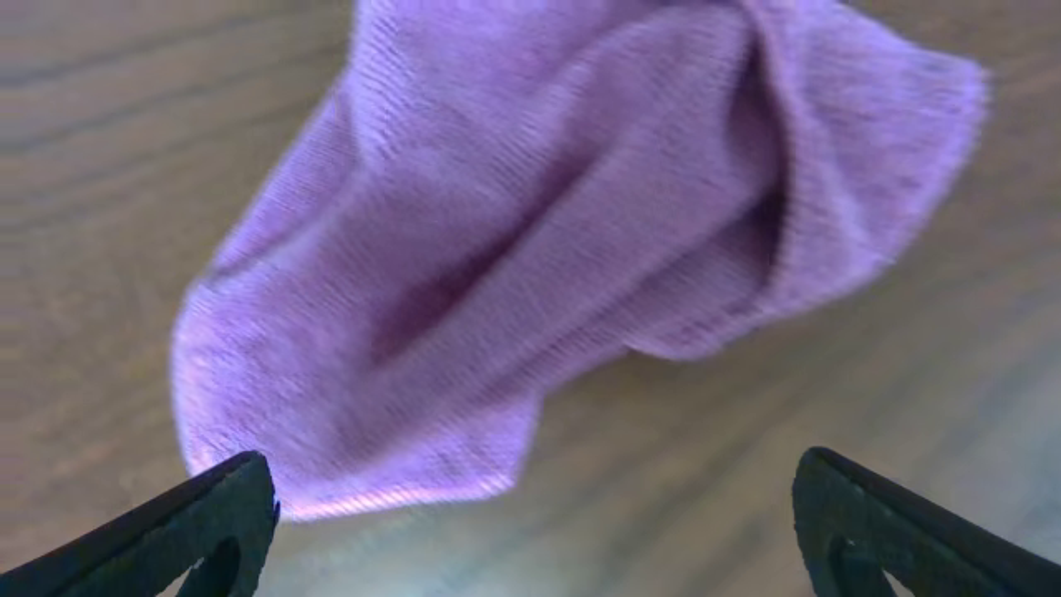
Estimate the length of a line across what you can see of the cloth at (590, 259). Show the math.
Actual span: about 16.7 cm
Edges: (213, 259), (891, 259)
Span in the image = 891 - 213 = 678 px
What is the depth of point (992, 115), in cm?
16.0
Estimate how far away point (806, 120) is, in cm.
11.2
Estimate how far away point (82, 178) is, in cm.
17.0
